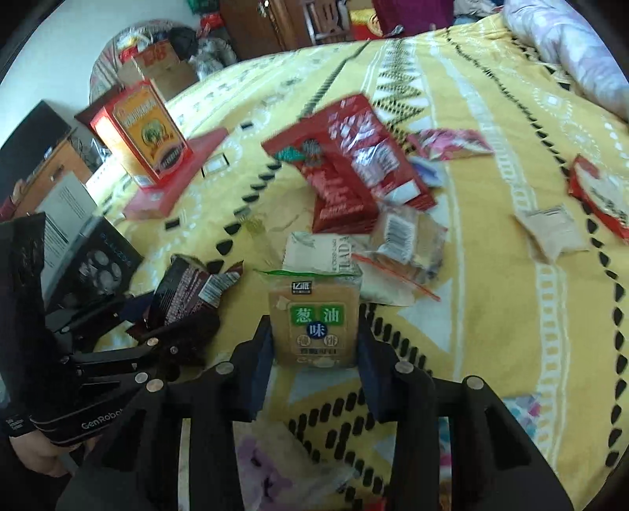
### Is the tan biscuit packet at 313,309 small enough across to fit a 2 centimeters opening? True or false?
false

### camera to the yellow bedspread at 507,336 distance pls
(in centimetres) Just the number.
9.2

